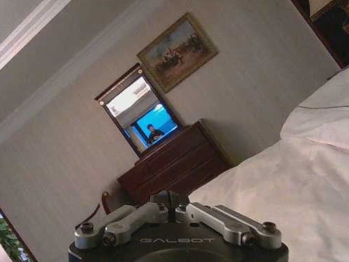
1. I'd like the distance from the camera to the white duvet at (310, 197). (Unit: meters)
0.669 m, roughly.
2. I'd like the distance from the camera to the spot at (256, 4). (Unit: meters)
3.191 m, roughly.
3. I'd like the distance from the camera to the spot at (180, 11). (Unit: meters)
3.315 m, roughly.
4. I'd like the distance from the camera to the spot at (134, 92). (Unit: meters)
3.449 m, roughly.
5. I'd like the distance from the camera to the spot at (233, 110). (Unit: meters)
3.344 m, roughly.
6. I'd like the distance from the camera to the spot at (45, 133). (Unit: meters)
3.713 m, roughly.
